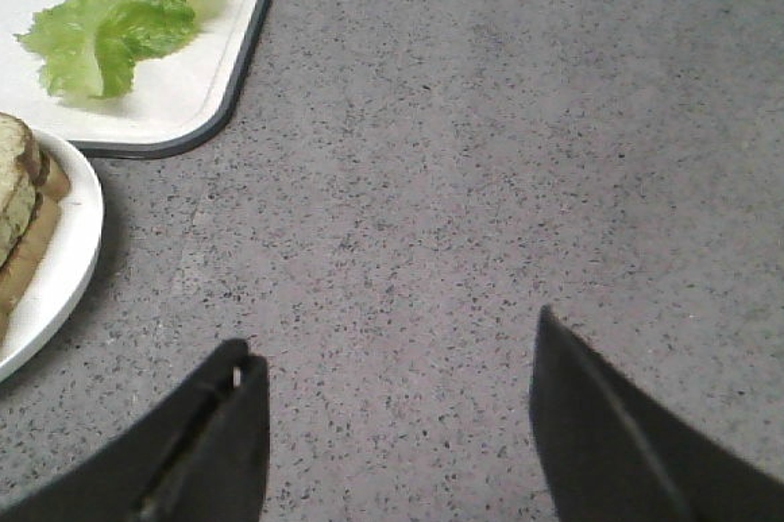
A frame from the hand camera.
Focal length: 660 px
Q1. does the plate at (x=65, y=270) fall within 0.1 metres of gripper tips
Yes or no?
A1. no

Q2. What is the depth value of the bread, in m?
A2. about 0.320 metres

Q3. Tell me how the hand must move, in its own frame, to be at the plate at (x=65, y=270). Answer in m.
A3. 0.160 metres left, 0.077 metres down, 0.197 metres forward

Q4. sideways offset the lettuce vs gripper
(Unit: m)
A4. 0.170 metres left

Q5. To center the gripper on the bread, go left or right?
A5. left

